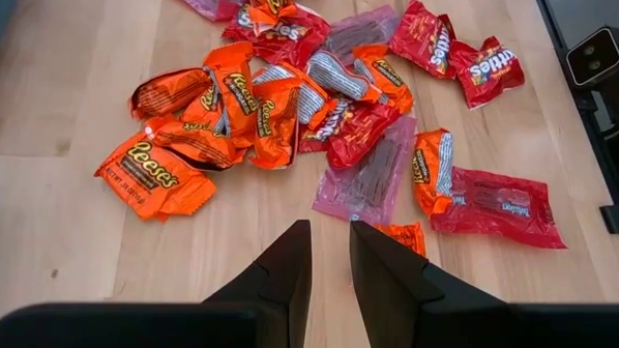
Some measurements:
Taking depth into account, point (131, 221) and point (188, 28) are 18 centimetres apart.
The camera sees point (388, 164) at a depth of 28 centimetres.
Taking depth into account, point (388, 164) and point (461, 257) are 9 centimetres apart.
Comparing how far point (461, 257) and point (188, 28) are from the camera, the nearer is point (461, 257).
Point (408, 198) lies at roughly 27 centimetres from the camera.
The camera's distance to point (618, 279) comes out to 28 centimetres.
The distance between the lens and point (131, 221) is 23 centimetres.
